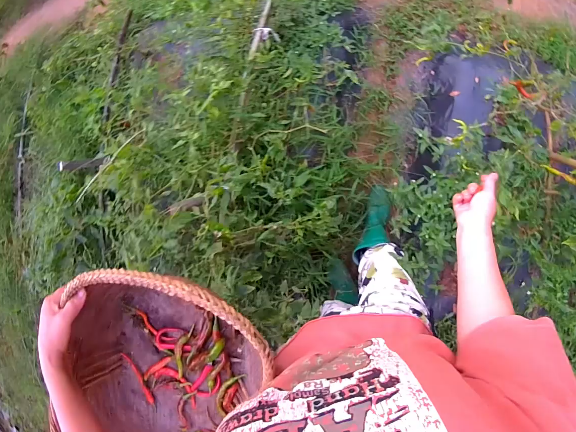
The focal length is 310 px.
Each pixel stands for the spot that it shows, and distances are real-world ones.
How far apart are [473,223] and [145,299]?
22.48 inches

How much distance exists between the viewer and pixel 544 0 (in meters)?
0.773

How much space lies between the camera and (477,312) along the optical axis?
34.3 centimetres

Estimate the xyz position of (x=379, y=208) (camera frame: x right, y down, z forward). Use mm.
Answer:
(341, -27, 1122)

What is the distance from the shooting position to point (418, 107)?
3.403ft

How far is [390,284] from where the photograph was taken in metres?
0.653

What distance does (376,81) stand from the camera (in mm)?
1070

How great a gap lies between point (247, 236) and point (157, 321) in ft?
0.868

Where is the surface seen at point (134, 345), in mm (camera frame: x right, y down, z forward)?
(-314, 243, 520)

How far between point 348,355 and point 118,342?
45.9 cm

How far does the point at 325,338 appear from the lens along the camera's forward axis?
439 mm

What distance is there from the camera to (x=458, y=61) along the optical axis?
0.886 meters

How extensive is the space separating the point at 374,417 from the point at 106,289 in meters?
0.442

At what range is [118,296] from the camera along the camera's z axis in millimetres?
485

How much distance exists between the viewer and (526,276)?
2.812 ft

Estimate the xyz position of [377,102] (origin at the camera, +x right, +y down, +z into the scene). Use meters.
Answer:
(0.321, -0.428, 1.072)

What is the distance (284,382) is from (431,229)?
2.032ft
